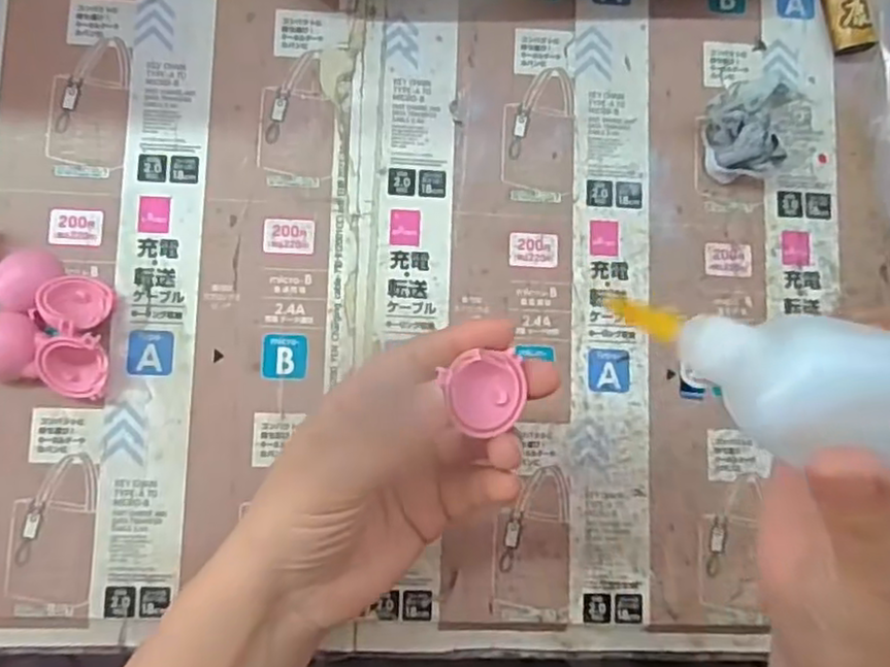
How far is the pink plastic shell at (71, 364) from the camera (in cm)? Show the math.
Edge pixels: (33, 366), (109, 366)
Physical span ≈ 3.2 cm
Span in the image = 109 − 33 = 76 px
Focal length ≈ 690 px
Distance = focal length × physical span / span in the image = 690 × 3.2 / 76 = 29.1 cm
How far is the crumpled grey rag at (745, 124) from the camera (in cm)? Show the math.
Edge pixels: (750, 80), (750, 177)
Physical span ≈ 4.7 cm
Span in the image = 177 − 80 = 97 px
Distance = focal length × physical span / span in the image = 690 × 4.7 / 97 = 33.4 cm
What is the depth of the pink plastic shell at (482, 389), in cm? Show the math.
Edge pixels: (482, 349), (482, 440)
Physical span ≈ 3.1 cm
Span in the image = 440 − 349 = 91 px
Distance = focal length × physical span / span in the image = 690 × 3.1 / 91 = 23.5 cm
